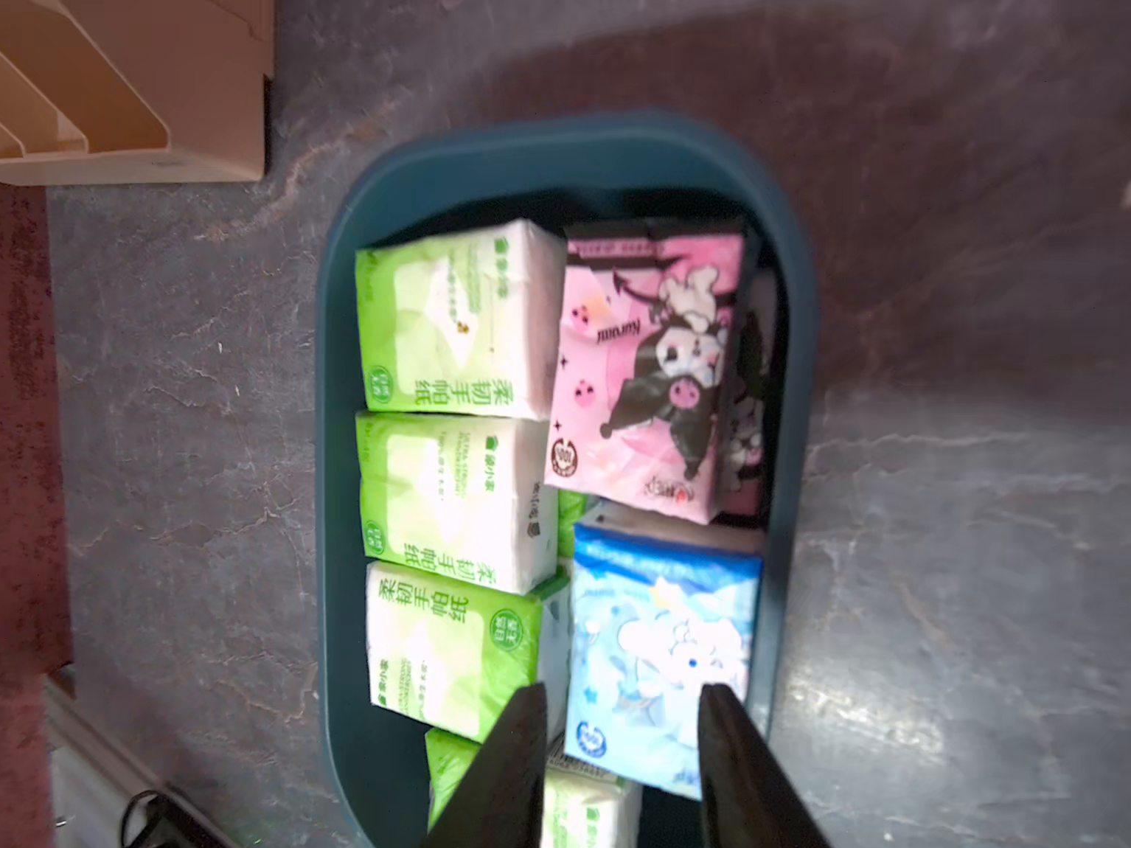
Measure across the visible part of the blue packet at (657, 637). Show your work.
Real size ≈ 6.9 cm
Endpoints: (639, 781), (669, 543)
Size in pixels = sqrt((669 - 639)^2 + (781 - 543)^2) = 240 px
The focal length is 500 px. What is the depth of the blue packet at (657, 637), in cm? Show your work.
Depth = focal length * real size / size in pixels = 500 * 6.9 / 240 = 14.4 cm
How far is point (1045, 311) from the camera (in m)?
0.142
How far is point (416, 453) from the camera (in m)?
0.169
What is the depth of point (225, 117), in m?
0.250
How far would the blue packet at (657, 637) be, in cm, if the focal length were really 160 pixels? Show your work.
Depth = focal length * real size / size in pixels = 160 * 6.9 / 240 = 4.6 cm
